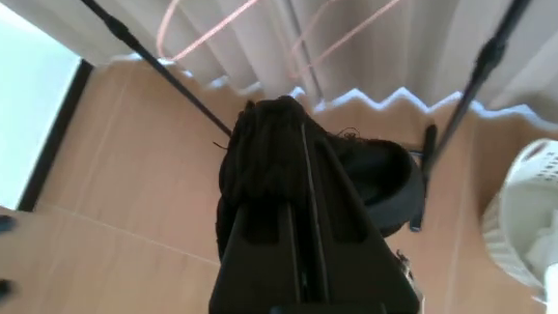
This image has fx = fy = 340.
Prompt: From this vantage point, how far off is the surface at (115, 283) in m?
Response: 1.45

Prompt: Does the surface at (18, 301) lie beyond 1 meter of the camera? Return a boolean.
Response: True

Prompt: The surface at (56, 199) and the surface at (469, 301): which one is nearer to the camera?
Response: surface at (469, 301)

